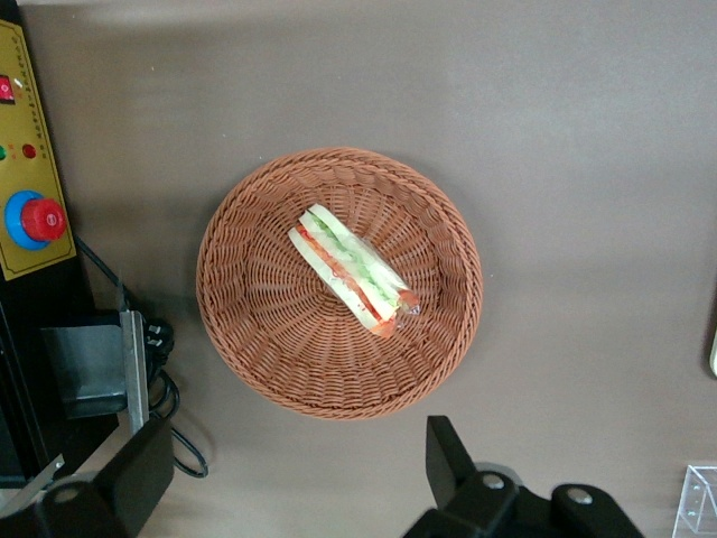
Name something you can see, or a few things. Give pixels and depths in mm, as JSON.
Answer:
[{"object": "basket", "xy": [241, 337], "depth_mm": 483}, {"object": "sandwich", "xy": [353, 270], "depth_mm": 383}]

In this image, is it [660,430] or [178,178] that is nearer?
[178,178]

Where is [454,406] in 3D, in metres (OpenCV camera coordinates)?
(0.114, 0.162, 0.533)

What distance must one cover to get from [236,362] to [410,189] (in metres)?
0.260

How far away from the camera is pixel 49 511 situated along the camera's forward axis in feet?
0.307

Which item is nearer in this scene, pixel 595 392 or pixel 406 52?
pixel 406 52

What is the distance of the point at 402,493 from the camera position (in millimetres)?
579

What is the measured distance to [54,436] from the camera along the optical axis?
17.52 inches

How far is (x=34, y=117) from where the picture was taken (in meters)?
0.433

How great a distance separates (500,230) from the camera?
18.33 inches

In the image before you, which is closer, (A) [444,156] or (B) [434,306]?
(A) [444,156]

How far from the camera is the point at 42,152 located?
440mm

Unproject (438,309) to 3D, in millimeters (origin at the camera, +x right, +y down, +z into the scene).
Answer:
(85, 39, 478)

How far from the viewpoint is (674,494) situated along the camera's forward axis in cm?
55.3

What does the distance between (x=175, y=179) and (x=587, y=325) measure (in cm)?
48.7

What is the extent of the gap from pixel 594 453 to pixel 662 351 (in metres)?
0.153

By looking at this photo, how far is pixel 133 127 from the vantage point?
1.499 ft

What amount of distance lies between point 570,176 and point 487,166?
86 millimetres
